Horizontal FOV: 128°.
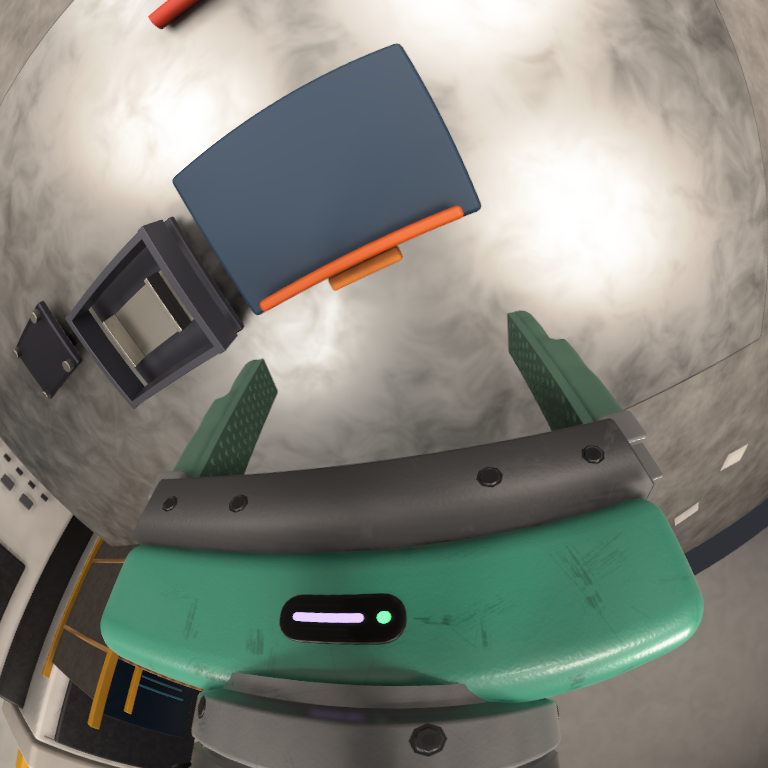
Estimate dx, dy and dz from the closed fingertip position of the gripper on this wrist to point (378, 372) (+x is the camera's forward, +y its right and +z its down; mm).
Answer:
(190, -6, 2)

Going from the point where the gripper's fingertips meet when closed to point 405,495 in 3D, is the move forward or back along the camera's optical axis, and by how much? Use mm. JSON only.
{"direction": "back", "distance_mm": 93}

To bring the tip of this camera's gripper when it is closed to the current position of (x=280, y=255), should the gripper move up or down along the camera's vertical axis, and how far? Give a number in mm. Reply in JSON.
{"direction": "up", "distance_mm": 69}

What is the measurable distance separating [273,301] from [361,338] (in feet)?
0.41

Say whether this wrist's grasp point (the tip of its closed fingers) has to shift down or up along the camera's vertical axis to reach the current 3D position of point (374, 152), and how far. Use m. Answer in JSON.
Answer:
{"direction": "up", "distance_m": 0.120}

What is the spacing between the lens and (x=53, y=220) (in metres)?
0.23

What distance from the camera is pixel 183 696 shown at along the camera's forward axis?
1.36 meters

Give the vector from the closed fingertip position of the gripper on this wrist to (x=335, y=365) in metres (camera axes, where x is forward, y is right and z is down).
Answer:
(0.186, -0.048, -0.005)

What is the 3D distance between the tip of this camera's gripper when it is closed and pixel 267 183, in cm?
13.2

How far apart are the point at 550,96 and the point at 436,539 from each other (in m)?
0.32

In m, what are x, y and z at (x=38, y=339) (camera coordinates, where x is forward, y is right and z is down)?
(0.286, -0.454, -0.058)

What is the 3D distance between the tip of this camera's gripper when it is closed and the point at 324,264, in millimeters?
92

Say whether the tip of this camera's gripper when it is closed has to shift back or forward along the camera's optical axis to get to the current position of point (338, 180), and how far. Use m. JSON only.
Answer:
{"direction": "forward", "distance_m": 0.026}

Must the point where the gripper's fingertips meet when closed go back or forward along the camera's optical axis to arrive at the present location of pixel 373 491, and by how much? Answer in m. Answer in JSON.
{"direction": "back", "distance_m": 0.091}

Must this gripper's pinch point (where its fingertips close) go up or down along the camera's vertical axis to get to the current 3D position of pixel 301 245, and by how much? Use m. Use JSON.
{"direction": "up", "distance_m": 0.074}

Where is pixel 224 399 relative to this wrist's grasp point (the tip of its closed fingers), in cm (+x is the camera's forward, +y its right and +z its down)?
(-2.5, -6.4, 2.0)

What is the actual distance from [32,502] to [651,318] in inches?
100.82

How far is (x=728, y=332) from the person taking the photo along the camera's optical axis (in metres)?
0.29

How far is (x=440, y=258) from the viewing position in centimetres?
27.6

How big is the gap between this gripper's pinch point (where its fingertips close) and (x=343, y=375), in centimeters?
19.7
